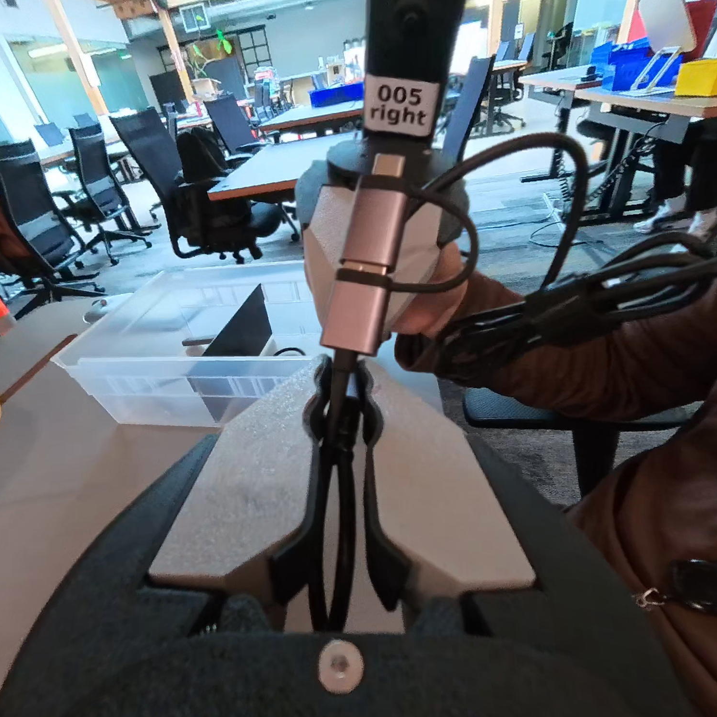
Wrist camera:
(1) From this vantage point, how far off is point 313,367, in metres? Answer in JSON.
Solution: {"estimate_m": 0.121}
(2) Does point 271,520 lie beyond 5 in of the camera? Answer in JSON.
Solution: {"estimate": false}
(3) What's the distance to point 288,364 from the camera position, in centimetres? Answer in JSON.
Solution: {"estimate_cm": 33.0}
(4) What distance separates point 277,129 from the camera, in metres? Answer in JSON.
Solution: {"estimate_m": 2.600}
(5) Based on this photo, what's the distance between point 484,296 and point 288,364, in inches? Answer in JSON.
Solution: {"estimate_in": 7.0}
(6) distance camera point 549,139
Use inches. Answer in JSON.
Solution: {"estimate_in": 5.9}
